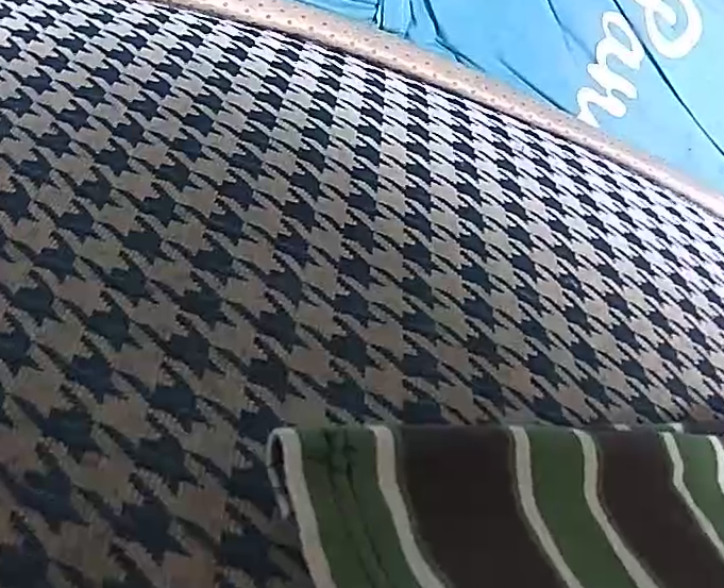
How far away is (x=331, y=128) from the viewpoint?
1.208 ft

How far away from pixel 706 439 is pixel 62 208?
0.25 meters

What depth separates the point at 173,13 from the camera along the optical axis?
0.42 m

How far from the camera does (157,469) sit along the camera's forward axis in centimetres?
19.1

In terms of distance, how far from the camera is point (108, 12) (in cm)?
39.6

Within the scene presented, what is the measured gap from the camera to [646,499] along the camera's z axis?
9.43 inches

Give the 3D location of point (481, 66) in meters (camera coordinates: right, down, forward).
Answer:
(0.075, -0.151, 0.499)

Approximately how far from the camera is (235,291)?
0.845 ft

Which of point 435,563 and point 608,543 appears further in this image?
point 608,543

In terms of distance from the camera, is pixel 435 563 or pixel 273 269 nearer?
pixel 435 563

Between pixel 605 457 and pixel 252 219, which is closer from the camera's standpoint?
pixel 605 457

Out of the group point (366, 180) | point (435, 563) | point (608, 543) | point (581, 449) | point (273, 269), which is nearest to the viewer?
point (435, 563)

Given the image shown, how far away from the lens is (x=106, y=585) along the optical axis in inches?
6.25

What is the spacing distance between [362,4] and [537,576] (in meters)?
0.39

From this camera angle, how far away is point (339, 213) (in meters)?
0.32

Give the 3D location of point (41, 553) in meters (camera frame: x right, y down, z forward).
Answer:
(-0.072, 0.054, 0.158)

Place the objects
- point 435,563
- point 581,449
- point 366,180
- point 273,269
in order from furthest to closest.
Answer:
point 366,180, point 273,269, point 581,449, point 435,563

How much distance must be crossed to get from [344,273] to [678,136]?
350 millimetres

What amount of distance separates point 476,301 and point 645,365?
82 mm

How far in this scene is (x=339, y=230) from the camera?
30.6 cm

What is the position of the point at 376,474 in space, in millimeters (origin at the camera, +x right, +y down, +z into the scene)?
(4, 48, 206)

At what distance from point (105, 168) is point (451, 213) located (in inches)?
5.82

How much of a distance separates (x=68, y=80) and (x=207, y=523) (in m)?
0.23
